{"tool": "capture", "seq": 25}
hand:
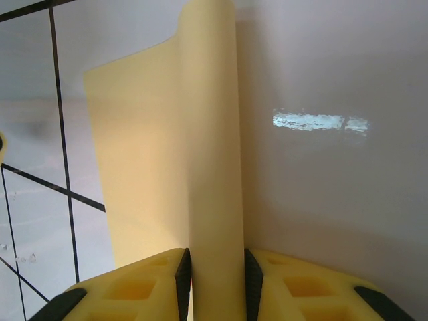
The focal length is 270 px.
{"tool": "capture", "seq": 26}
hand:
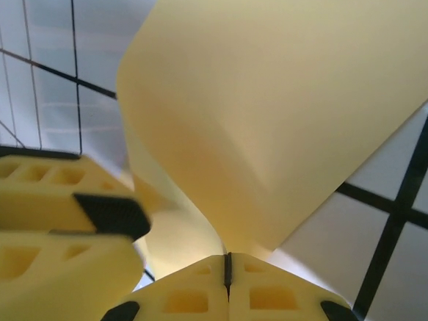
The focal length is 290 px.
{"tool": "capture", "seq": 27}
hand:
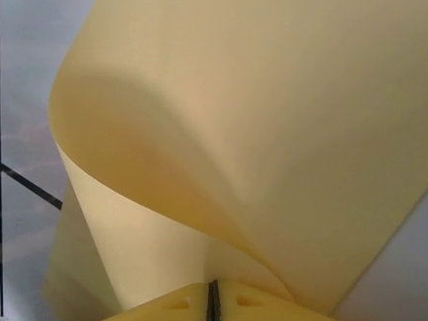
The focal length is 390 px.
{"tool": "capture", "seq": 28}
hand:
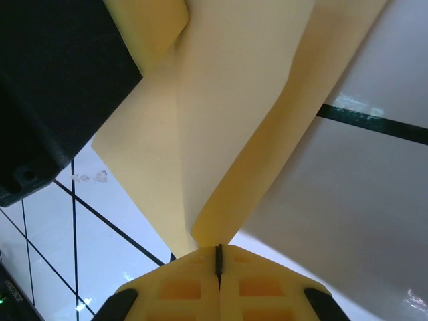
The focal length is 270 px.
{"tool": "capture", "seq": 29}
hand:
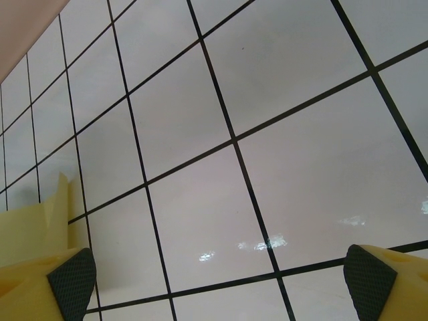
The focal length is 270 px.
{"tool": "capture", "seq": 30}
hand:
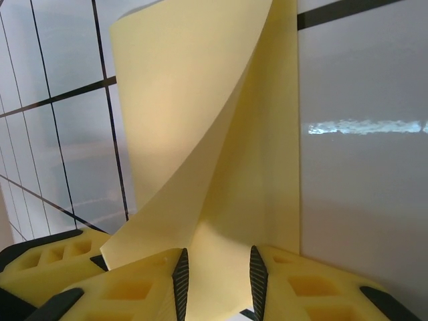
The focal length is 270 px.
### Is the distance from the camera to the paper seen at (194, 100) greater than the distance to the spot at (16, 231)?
No

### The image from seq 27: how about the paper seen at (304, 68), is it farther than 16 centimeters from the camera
No

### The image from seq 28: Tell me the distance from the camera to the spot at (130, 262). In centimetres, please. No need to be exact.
16 centimeters

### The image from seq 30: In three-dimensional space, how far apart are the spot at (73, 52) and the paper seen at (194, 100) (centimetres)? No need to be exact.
11 centimeters

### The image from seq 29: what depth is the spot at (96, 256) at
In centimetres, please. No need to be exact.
28 centimeters

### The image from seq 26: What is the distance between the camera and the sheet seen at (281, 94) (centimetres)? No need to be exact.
9 centimeters

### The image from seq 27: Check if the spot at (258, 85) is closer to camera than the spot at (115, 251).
Yes

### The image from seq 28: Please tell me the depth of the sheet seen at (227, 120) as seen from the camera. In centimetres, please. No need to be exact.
10 centimeters

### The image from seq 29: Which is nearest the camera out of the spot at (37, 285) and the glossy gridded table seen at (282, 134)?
The spot at (37, 285)

